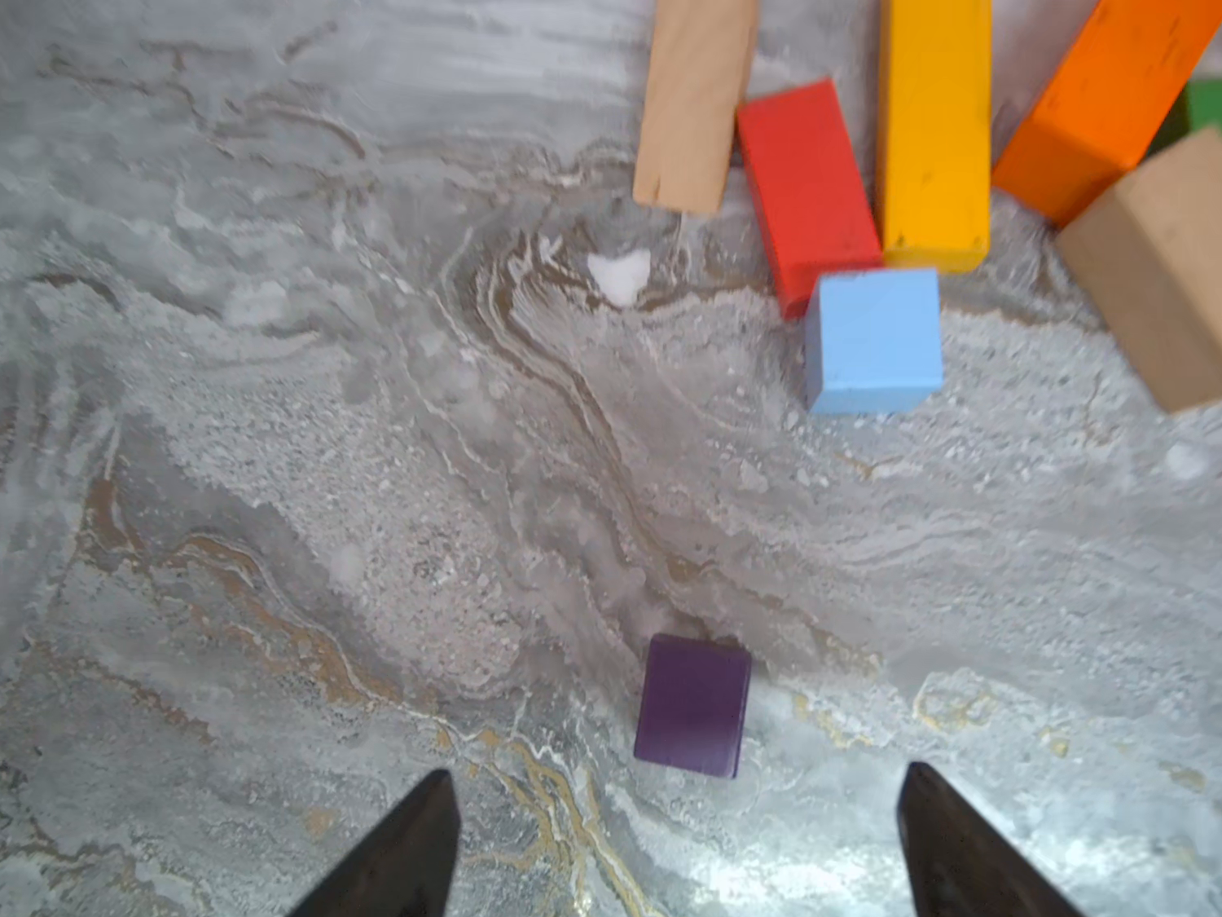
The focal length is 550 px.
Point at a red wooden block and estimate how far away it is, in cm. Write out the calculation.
Pixel: (809, 191)
Endpoints: (758, 212), (862, 183)
Span in pixels = √((862 - 758)² + (212 - 183)²) = 108 px
Physical span ≈ 3.1 cm
Depth = focal length · physical span / span in pixels = 550 · 3.1 / 108 = 15.8 cm
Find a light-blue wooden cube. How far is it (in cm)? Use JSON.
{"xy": [874, 324], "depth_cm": 14.1}
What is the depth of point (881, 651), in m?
0.162
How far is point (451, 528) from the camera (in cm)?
17.8
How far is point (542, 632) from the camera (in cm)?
17.2
